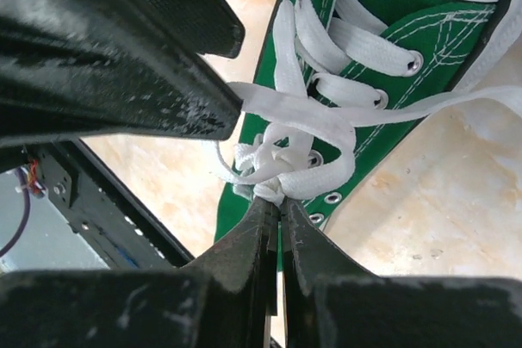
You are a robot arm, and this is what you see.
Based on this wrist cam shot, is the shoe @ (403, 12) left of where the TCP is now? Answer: No.
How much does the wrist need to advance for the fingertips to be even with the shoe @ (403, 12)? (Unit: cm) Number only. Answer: 3.2
